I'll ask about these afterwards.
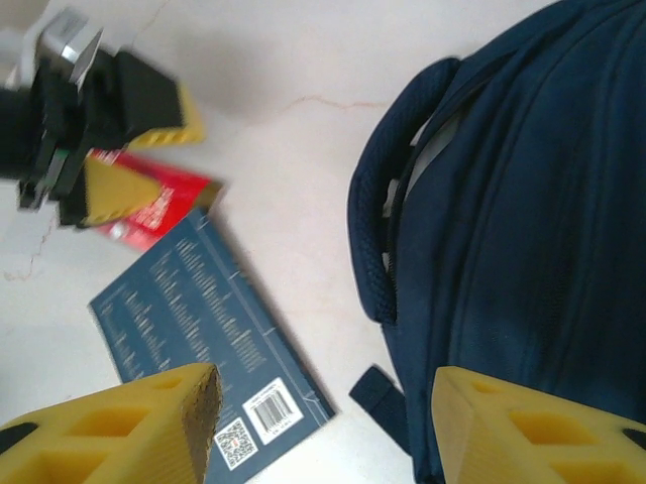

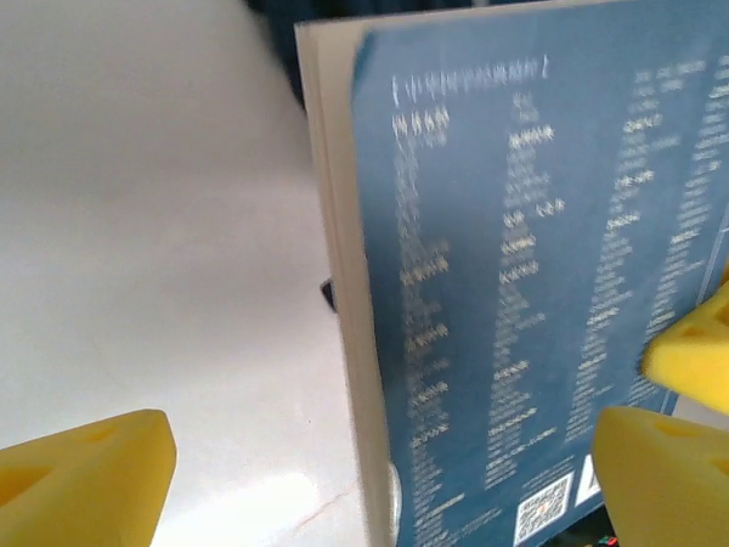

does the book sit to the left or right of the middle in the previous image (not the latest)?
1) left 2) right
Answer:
1)
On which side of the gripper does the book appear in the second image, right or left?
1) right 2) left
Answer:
1)
